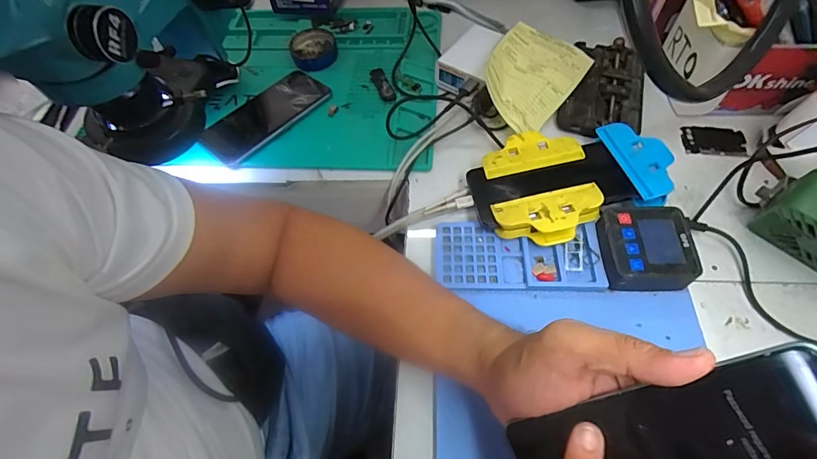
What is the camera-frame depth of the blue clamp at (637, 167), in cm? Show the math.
Edge pixels: (609, 123), (662, 204)
True span parallel to the image plane ≈ 9.6 cm
Span in pixels = √((662 - 609)² + (204 - 123)²) = 97 px
Focal length ≈ 410 px
Distance = focal length × true span / span in pixels = 410 × 9.6 / 97 = 40.6 cm
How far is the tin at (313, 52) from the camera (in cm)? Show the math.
Edge pixels: (288, 49), (337, 49)
True span parallel to the image plane ≈ 6.8 cm
Span in pixels = 337 - 288 = 49 px
Distance = focal length × true span / span in pixels = 410 × 6.8 / 49 = 56.9 cm
